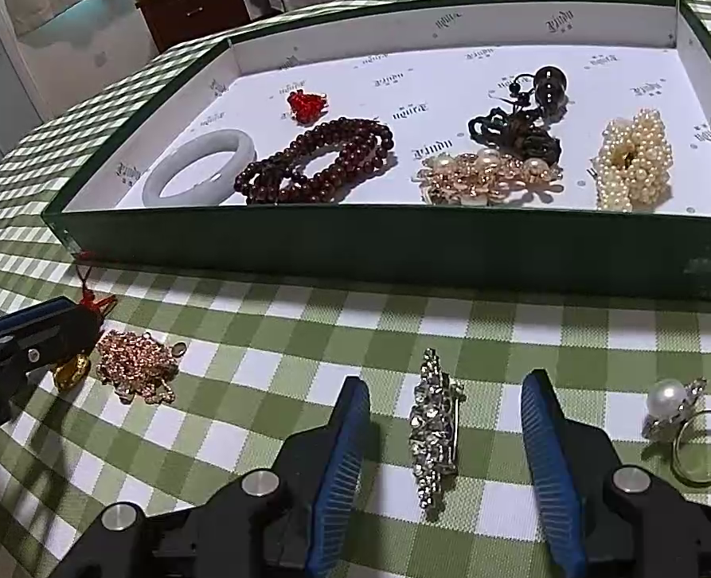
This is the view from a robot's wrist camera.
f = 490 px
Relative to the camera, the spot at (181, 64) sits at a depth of 45.4 centimetres.
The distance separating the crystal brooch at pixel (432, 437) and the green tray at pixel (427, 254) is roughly 5.6 centimetres.
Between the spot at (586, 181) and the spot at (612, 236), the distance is 6.4 centimetres.
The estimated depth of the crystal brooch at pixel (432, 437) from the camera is 12.0 centimetres.
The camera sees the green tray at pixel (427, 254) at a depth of 14.7 centimetres.
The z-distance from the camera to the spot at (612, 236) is 11.5 centimetres.
